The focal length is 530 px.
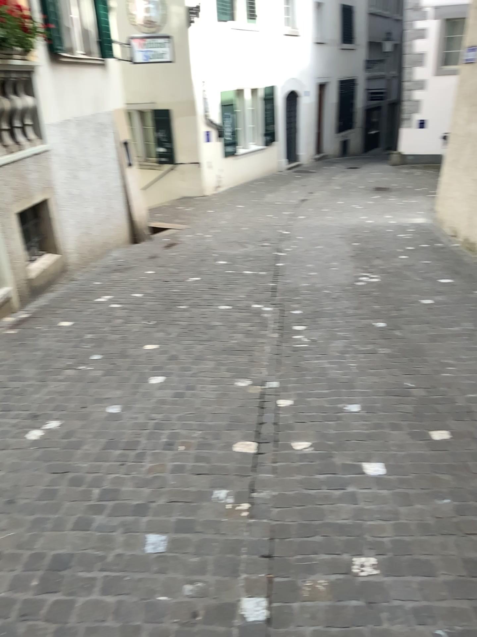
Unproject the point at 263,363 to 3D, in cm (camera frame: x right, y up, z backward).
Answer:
(19, -38, -391)

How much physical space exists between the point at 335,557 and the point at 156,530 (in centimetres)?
74

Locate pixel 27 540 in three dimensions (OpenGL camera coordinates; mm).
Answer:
(-857, -931, -2152)

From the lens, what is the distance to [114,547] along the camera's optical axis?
2102mm

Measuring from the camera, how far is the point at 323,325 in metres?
4.62

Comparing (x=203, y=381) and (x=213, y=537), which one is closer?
(x=213, y=537)

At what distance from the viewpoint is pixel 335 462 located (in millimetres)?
2635

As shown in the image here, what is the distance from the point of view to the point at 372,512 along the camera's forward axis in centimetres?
225

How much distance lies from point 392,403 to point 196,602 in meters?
1.80

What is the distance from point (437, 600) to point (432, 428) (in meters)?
1.23

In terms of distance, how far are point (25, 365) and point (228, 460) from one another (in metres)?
1.98

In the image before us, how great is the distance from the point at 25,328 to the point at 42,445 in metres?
2.17

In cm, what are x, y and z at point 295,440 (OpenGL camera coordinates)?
(32, -70, -287)

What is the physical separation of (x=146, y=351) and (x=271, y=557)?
2.39 m

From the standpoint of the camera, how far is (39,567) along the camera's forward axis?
6.58 ft

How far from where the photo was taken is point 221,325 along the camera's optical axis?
4.73m

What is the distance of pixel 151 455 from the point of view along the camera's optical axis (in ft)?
9.03

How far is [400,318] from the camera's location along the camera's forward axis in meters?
4.68

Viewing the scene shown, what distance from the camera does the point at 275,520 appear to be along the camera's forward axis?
2.25m

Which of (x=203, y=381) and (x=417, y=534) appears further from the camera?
(x=203, y=381)
